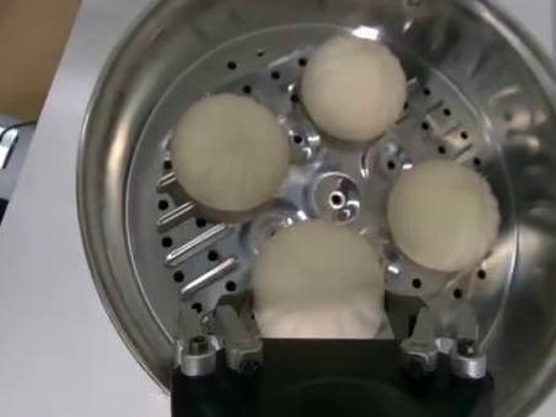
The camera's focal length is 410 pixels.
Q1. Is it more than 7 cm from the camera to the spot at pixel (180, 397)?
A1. Yep

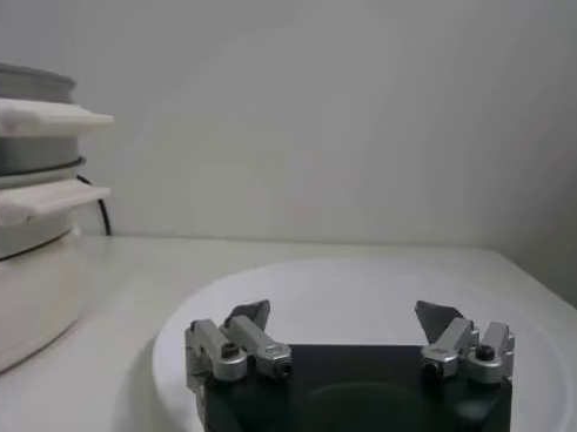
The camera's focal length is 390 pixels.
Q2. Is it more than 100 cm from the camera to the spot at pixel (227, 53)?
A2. Nope

